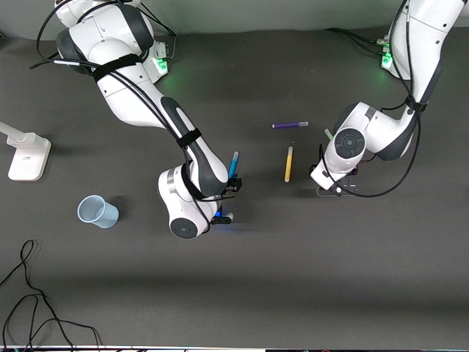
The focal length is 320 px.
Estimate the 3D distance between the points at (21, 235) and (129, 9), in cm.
85.8
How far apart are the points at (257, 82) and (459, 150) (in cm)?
77.1
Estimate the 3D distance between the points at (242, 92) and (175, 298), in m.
0.764
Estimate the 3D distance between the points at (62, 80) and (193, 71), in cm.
53.9
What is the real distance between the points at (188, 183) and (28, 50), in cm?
117.9
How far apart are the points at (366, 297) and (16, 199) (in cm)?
123.0
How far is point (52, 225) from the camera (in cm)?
108.4
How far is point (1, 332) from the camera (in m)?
0.970
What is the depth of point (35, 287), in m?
1.015
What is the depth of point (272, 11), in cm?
126.2
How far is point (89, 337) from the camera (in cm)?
95.7
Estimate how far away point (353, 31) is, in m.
1.310
